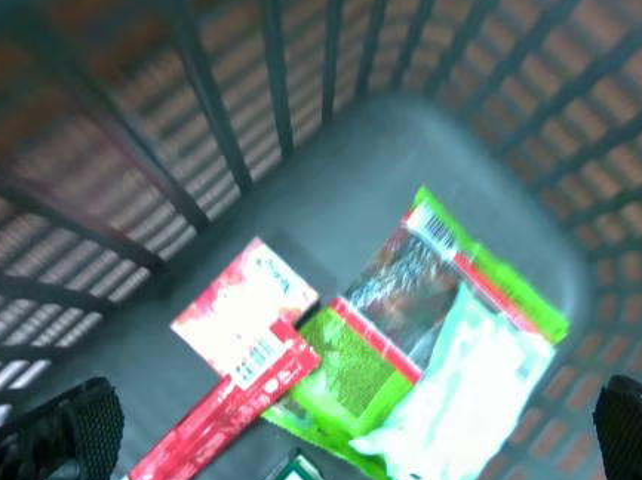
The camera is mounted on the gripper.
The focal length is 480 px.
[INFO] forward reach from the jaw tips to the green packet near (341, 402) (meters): 0.152
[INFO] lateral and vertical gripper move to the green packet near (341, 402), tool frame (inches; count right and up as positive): (-0.5, -6.1)
